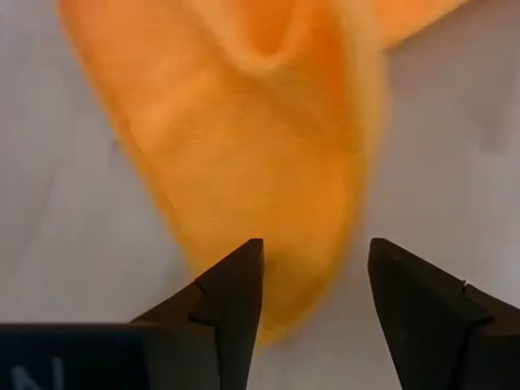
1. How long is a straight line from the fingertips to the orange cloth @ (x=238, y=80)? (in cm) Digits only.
6.6
